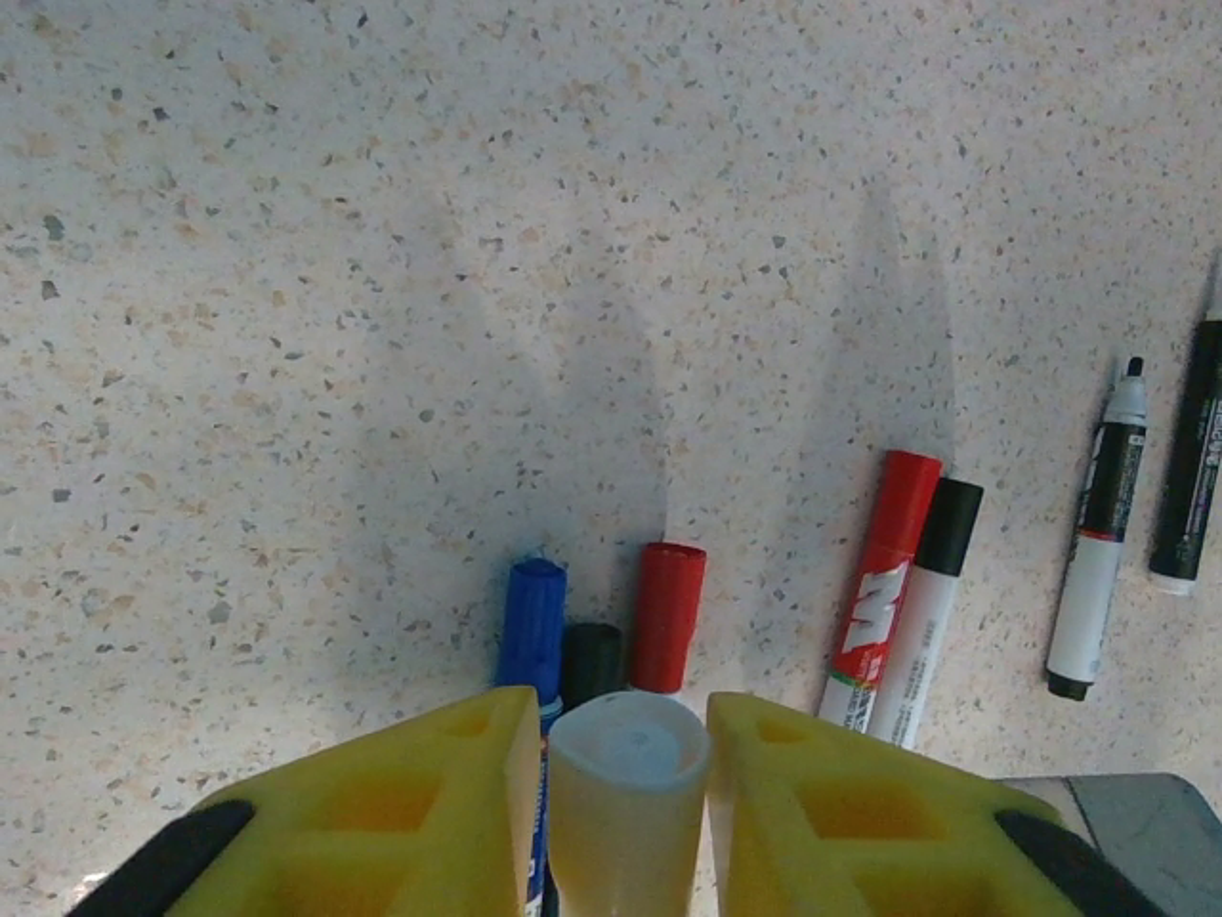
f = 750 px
Which direction, right or left, would a robot push the black pen located at column 1194, row 449 to get it to the red pen located at column 879, row 583?
Answer: Left.
If the robot picked up the uncapped white pen located at column 1098, row 554, would it need to carry it left or right to reach the red pen located at column 879, row 583?
Answer: Left.
